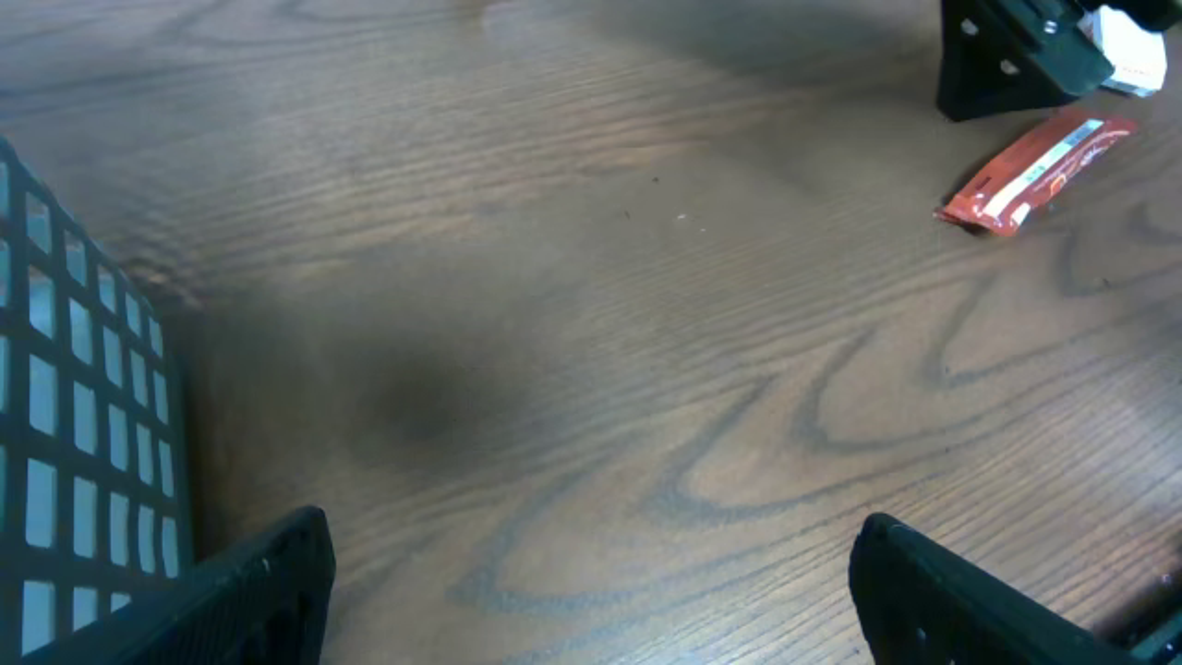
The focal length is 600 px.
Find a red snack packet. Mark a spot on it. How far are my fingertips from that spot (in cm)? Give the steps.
Where the fingertips would meet: pixel (589, 546), depth ≈ 9.5 cm
Red snack packet: pixel (1024, 176), depth ≈ 45.5 cm
Ahead = object depth - fingertip depth = 45.5 - 9.5 = 36.0 cm
Right of the fingertips ≈ 33.0 cm
Down from the fingertips ≈ -15.4 cm
Distance = √(ahead² + right² + down²) = √(36.0² + 33.0² + (-15.4)²) = 51.2 cm
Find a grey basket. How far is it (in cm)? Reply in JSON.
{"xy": [96, 523], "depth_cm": 20.2}
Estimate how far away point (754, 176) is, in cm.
44.4
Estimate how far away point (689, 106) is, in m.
0.47
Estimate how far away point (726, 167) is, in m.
0.45
